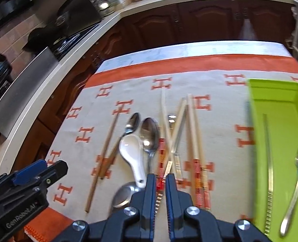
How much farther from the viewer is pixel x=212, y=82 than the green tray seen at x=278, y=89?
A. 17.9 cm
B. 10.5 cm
B.
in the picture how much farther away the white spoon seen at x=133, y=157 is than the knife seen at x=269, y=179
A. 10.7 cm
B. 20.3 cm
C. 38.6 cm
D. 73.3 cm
A.
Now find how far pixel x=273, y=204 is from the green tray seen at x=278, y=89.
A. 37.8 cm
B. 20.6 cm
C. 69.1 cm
B.
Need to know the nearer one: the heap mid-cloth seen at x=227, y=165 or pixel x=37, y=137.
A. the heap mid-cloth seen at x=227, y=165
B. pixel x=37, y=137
A.
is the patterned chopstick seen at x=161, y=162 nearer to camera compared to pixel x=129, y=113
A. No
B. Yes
B.
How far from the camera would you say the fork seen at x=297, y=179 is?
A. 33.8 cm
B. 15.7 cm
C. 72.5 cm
B.
